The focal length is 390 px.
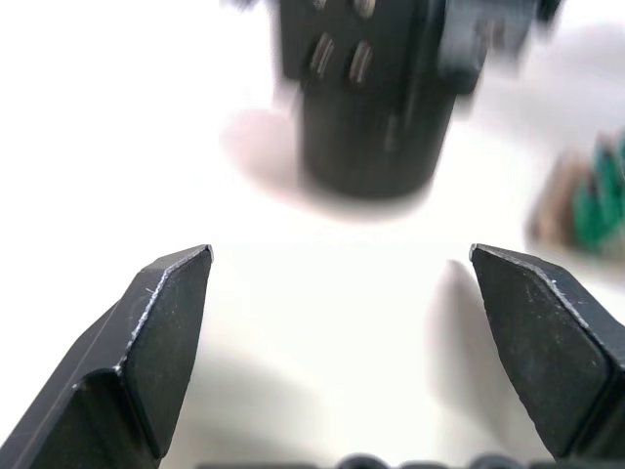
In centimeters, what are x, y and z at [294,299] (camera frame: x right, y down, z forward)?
(-0.5, 1.7, 10.1)

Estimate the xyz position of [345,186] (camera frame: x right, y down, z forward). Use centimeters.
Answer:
(1.1, -1.5, 12.8)

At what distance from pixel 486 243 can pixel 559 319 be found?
0.165ft

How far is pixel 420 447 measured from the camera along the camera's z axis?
7.7cm

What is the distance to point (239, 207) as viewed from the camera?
4.85 inches

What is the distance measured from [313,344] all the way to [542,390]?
48 millimetres

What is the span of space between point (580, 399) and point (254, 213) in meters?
0.092

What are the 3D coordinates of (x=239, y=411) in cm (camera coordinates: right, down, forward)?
(-1.5, 3.8, 8.1)

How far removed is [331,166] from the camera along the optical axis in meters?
0.125

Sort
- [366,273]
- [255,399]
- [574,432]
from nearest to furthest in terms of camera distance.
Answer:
[574,432], [255,399], [366,273]

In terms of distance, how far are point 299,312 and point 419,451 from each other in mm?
41

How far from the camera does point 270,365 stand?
8.9 cm

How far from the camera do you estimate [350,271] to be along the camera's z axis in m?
0.107

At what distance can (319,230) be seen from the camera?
4.60 inches

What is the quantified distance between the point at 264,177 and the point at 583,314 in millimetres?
99

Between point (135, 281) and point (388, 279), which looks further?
point (388, 279)

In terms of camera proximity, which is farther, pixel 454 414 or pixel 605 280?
pixel 605 280

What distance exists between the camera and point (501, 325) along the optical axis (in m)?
0.087

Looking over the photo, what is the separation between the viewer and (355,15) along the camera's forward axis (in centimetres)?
8.0

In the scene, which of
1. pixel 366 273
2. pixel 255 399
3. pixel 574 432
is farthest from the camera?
pixel 366 273

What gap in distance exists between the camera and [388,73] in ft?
0.286
